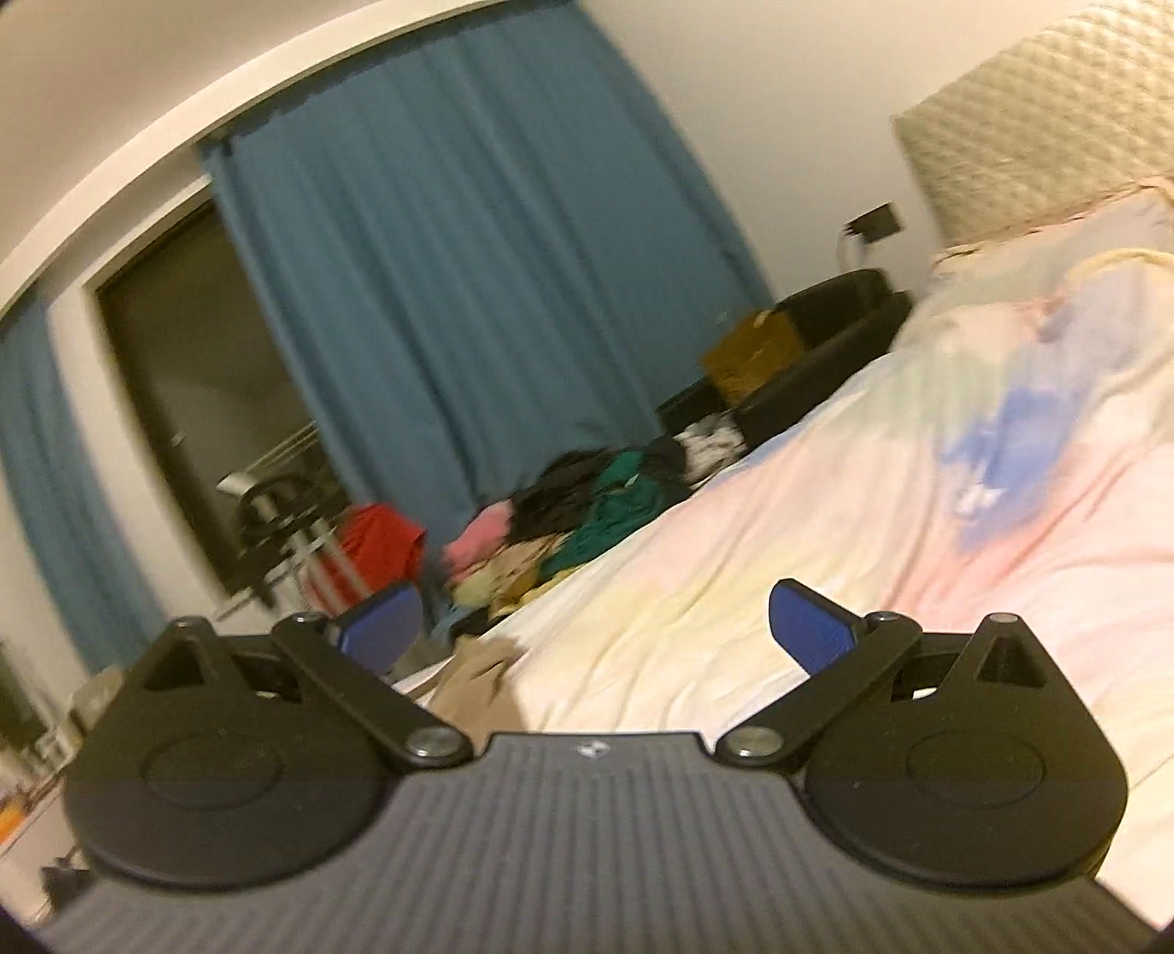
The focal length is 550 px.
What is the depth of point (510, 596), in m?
1.301
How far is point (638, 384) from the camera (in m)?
1.780
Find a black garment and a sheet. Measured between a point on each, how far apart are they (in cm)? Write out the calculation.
Black garment: at (556, 505), depth ≈ 147.8 cm
Sheet: at (992, 465), depth ≈ 42.4 cm
Offset in the image plane ≈ 50.2 cm
Depth offset = 147.8 - 42.4 = 105.4 cm
Distance = √(offset in the image plane² + depth offset²) = √(50.2² + 105.4²) = 116.7 cm
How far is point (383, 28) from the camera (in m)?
1.462
